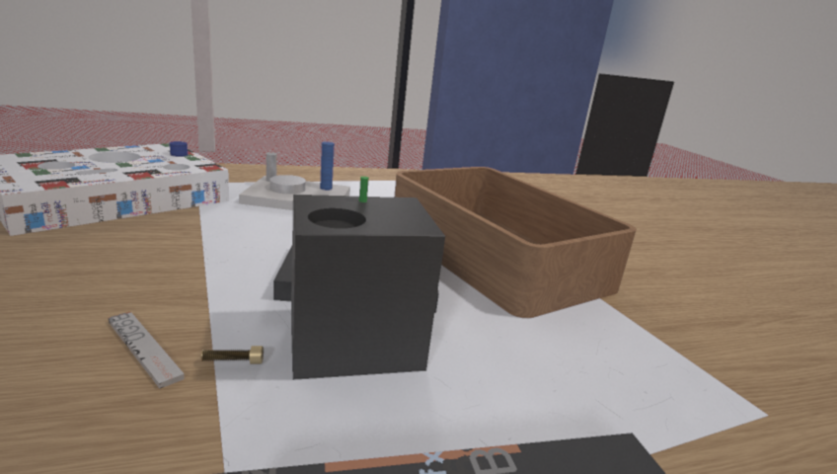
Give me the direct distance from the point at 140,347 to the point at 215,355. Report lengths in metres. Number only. 0.04
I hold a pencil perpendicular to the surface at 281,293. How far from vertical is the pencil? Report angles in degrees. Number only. 90
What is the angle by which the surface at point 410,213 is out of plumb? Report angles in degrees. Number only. 90
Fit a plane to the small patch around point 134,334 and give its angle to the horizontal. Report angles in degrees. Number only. 0
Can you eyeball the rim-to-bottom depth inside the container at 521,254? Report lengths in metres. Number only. 0.05
